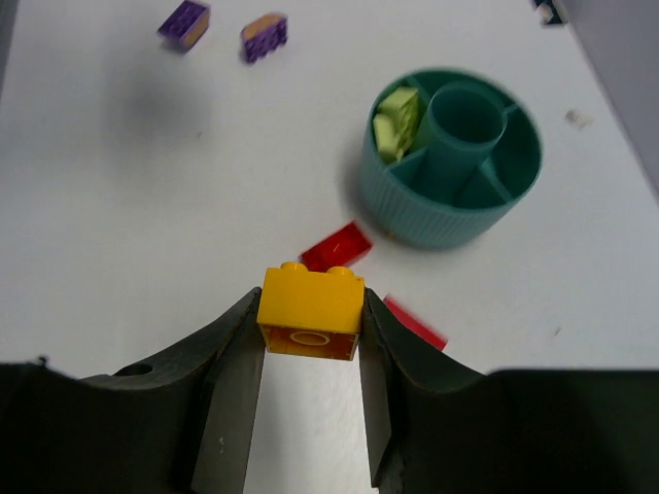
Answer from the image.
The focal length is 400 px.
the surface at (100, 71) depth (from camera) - 0.453m
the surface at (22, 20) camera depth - 0.474m
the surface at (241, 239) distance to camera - 0.388m
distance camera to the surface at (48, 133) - 0.417m
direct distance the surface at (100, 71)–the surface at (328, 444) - 0.463m
